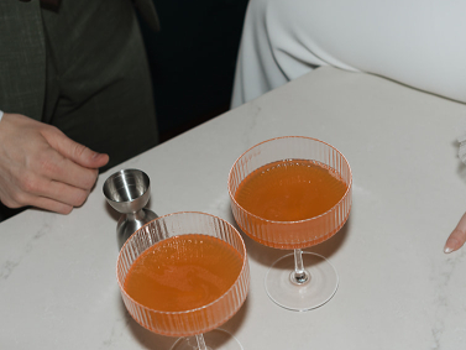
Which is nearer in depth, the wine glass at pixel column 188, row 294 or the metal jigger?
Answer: The wine glass
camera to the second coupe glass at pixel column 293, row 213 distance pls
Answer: 69.7 cm
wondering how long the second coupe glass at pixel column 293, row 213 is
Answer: 14.5 cm
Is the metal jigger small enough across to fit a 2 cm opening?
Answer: No
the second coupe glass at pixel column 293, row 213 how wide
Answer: 9.8 cm
